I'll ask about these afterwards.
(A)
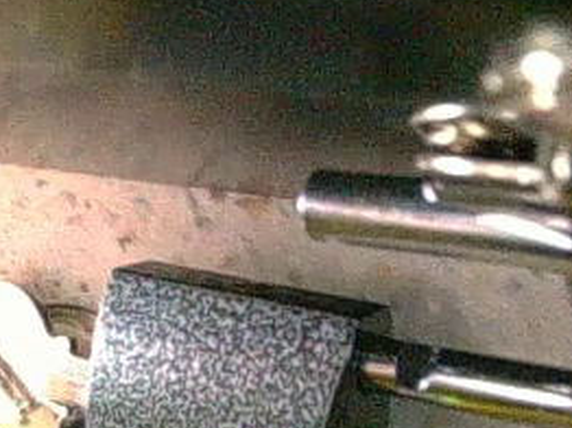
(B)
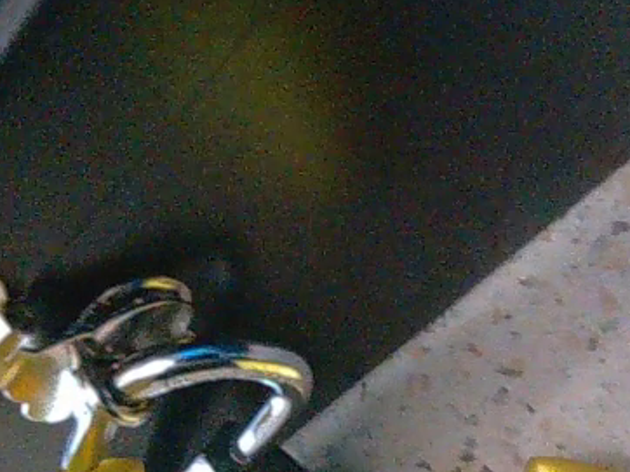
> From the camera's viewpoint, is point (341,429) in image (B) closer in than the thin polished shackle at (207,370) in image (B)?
No
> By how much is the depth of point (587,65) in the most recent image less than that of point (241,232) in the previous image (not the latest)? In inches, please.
1.2 in
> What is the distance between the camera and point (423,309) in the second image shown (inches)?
4.2 in
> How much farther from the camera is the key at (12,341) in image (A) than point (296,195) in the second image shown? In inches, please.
1.4 in
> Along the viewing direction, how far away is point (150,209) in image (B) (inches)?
2.4 in
